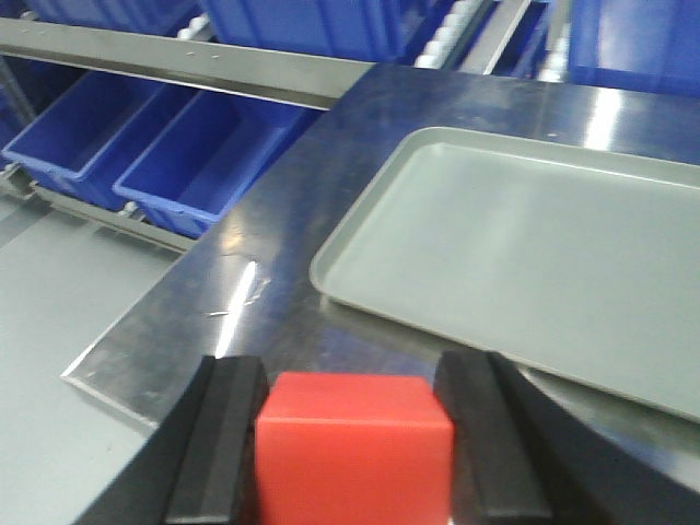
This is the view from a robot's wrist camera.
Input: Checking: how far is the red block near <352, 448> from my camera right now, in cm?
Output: 9.2 cm
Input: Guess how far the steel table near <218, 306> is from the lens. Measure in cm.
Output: 44.1 cm
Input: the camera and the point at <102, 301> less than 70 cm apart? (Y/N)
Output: N
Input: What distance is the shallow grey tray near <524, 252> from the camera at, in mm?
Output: 423 mm
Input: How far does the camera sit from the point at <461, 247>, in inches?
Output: 17.3 in
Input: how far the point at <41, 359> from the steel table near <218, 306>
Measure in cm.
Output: 112.3 cm
